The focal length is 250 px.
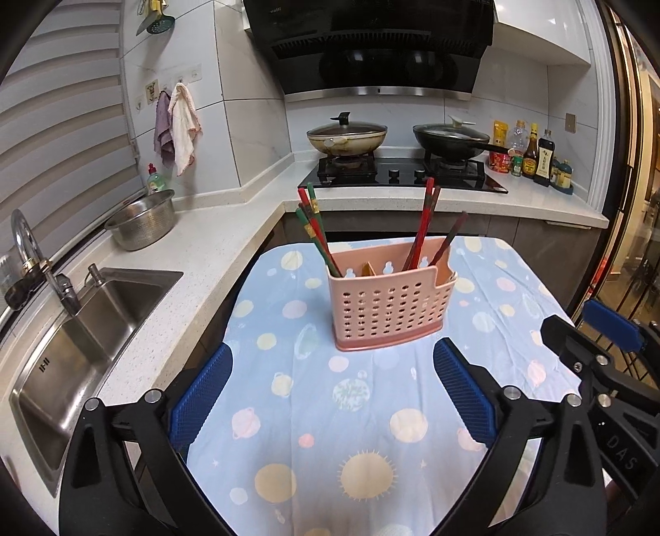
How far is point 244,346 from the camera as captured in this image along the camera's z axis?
0.391 metres

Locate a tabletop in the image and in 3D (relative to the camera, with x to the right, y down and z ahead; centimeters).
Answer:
(371,433), at (5.2, 20.9, 26.7)

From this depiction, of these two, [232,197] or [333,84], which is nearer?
[232,197]

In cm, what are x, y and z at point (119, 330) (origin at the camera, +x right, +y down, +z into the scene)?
(-63.2, 19.0, 54.5)

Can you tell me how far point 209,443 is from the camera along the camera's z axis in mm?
254

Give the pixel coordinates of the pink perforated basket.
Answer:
[390,307]

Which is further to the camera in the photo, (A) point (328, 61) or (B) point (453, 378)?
(A) point (328, 61)

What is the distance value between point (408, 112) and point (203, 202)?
3.268 ft

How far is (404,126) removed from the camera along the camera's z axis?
1064 millimetres

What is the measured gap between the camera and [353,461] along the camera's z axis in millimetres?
238

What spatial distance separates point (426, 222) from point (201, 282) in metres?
0.416

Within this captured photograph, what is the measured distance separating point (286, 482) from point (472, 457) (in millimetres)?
229

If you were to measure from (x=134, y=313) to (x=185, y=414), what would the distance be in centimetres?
74.3

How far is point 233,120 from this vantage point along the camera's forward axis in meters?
0.674

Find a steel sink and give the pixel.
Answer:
(83, 351)

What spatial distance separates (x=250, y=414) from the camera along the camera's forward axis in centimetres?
29.4

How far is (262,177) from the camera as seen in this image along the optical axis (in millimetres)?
893

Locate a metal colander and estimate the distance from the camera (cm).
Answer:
(142, 225), 58.9 cm

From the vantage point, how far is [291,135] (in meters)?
1.180

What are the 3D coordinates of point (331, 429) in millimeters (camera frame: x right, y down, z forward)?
(0, 206, 276)

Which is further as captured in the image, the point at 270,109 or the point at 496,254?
the point at 270,109

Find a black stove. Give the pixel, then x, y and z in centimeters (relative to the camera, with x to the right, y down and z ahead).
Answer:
(404, 175), at (27.3, -33.7, 86.5)
